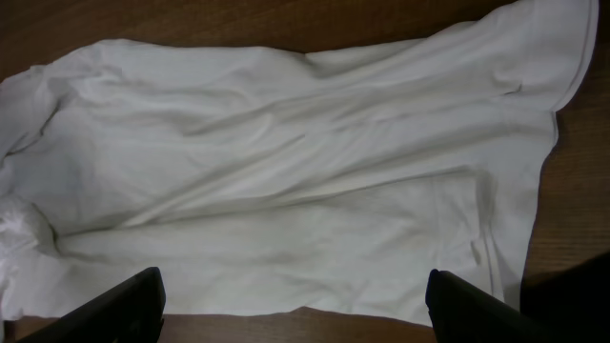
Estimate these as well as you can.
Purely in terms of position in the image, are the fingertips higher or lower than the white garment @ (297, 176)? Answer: Lower
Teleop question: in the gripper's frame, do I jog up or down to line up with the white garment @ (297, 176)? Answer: down
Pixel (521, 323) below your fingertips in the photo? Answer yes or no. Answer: Yes
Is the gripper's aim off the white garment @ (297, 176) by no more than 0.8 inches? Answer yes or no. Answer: No
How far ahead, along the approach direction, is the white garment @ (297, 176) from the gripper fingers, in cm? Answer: 15.9
